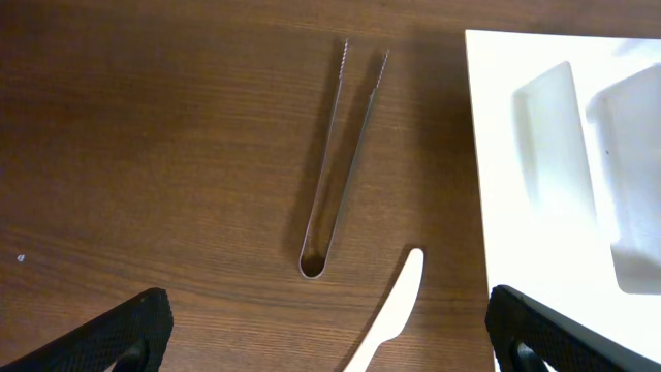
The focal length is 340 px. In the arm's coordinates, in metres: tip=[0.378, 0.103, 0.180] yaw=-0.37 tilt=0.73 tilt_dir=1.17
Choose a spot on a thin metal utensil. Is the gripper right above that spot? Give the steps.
Thin metal utensil: at (317, 268)
Spot straight below the gripper: (324, 289)
Offset right in the image ≈ -0.006 m
Offset up in the image ≈ 0.017 m
Image right, in the arm's axes = (cos(yaw), sin(yaw)) = (cos(-0.37), sin(-0.37)) = (0.932, -0.362)
Image up, in the arm's axes = (-sin(yaw), cos(yaw)) = (0.362, 0.932)
Move = offset right × image right + offset up × image up = -0.006 × (0.932, -0.362) + 0.017 × (0.362, 0.932) = (0.001, 0.018) m
New position = tip + move = (0.378, 0.103) + (0.001, 0.018) = (0.379, 0.121) m
Distance to move = √(0.001² + 0.018²) = 0.018 m
Lined up (within 0.02 m)? 0.018 < 0.02, so yes
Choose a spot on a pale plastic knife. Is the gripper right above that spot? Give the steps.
Pale plastic knife: at (390, 319)
Spot straight below the gripper: (324, 289)
Offset right in the image ≈ 0.054 m
Offset up in the image ≈ -0.024 m
Image right, in the arm's axes = (cos(yaw), sin(yaw)) = (cos(-0.37), sin(-0.37)) = (0.932, -0.362)
Image up, in the arm's axes = (-sin(yaw), cos(yaw)) = (0.362, 0.932)
Move = offset right × image right + offset up × image up = 0.054 × (0.932, -0.362) + (-0.024) × (0.362, 0.932) = (0.042, -0.042) m
New position = tip + move = (0.378, 0.103) + (0.042, -0.042) = (0.420, 0.061) m
Distance to move = √(0.042² + (-0.042)²) = 0.059 m
Lined up (within 0.02 m)? 0.059 ≥ 0.02, so no
